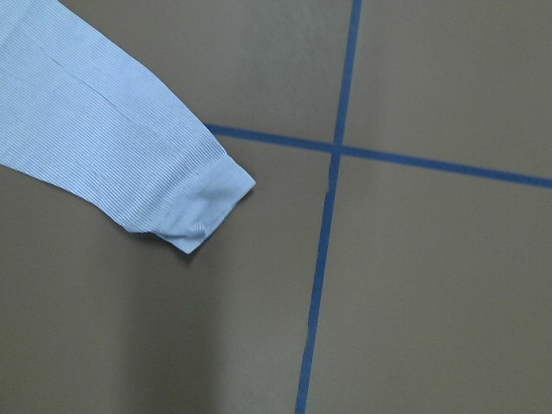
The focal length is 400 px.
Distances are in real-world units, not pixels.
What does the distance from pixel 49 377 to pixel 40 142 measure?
0.756 ft

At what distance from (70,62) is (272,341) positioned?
351 millimetres

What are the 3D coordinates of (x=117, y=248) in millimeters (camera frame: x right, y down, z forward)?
(-159, 43, 397)

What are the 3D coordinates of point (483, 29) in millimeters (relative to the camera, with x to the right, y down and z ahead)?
(224, -192, 433)

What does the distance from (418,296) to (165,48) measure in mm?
365

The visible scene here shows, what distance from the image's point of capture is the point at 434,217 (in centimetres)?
41.3

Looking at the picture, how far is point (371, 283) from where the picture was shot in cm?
40.4

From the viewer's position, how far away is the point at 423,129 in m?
0.42

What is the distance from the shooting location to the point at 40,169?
1.307 feet

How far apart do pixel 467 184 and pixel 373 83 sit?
0.473ft

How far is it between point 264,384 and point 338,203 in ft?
0.63

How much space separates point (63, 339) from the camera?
1.265 feet

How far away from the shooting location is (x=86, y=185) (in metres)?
0.40

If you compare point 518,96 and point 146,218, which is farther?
point 518,96

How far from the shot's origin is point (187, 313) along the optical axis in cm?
39.4

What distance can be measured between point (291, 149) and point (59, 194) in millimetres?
238

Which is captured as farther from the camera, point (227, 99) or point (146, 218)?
point (227, 99)

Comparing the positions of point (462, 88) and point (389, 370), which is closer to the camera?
point (389, 370)

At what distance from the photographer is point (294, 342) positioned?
1.297 feet

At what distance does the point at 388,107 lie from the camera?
420 millimetres

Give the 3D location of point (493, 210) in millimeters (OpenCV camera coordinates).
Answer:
(226, 4, 416)
